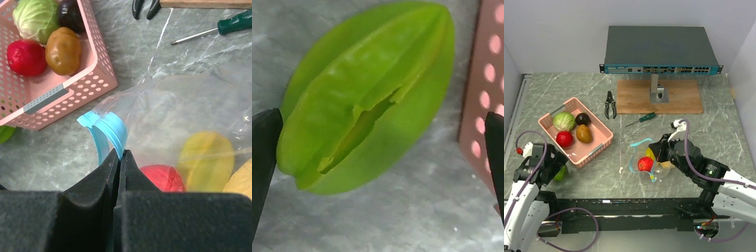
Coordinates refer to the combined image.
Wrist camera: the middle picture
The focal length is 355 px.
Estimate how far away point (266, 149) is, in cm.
13.3
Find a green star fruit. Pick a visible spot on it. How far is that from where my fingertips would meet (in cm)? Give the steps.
Where the fingertips would meet: pixel (382, 118), depth ≈ 14.9 cm
Green star fruit: pixel (370, 90), depth ≈ 13.5 cm
Forward = object depth - fingertip depth = 13.5 - 14.9 = -1.4 cm
Right of the fingertips ≈ -0.4 cm
Down from the fingertips ≈ -1.2 cm
Distance = √(forward² + right² + down²) = √((-1.4)² + (-0.4)² + (-1.2)²) = 1.9 cm
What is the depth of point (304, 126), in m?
0.133
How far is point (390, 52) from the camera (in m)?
0.136
